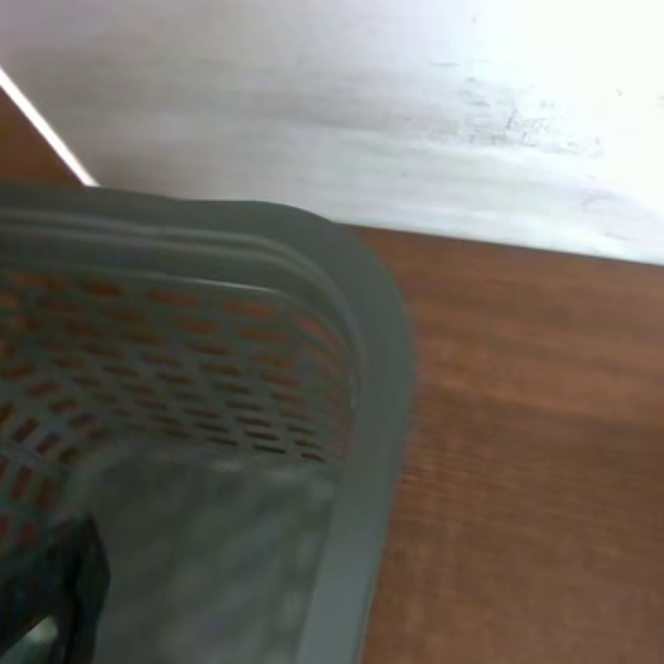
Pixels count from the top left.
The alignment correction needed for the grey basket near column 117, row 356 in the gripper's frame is 16 cm left and 8 cm down.
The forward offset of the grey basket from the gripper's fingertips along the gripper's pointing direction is 22 cm.
